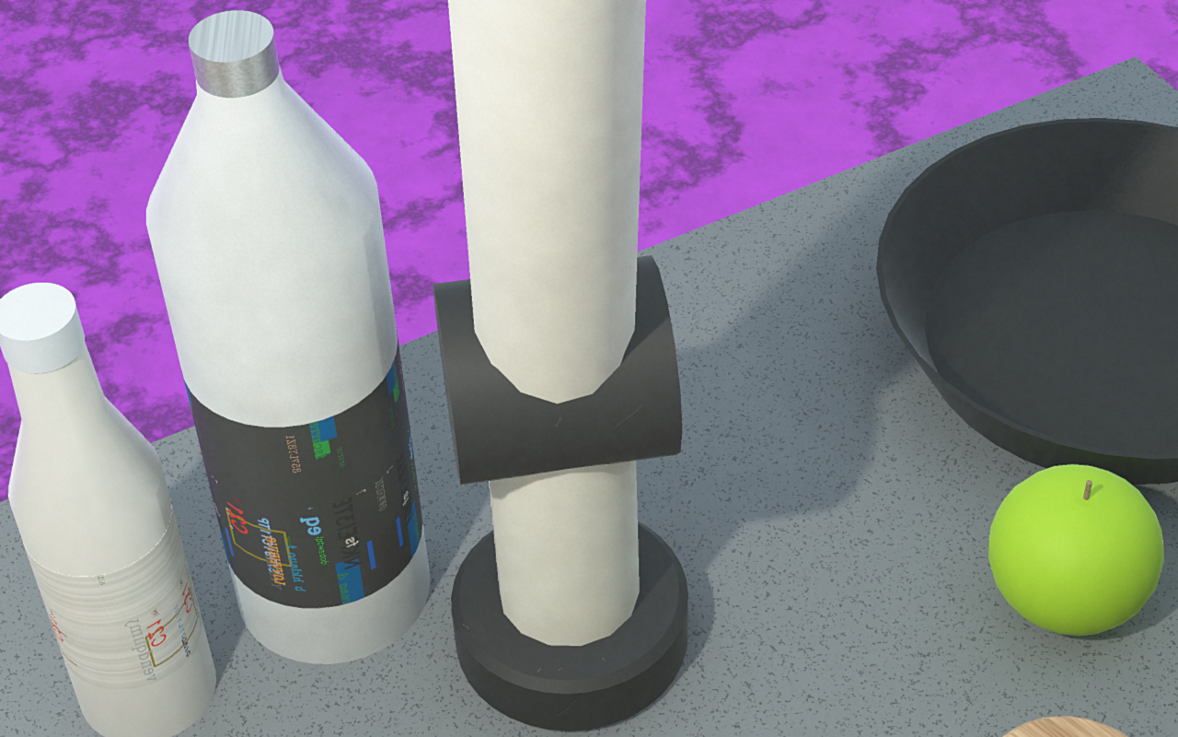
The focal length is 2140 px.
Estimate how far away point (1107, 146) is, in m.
1.123
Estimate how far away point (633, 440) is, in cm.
80.7
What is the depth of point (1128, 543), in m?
0.902
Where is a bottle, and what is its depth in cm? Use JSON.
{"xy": [100, 532], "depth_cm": 82.3}
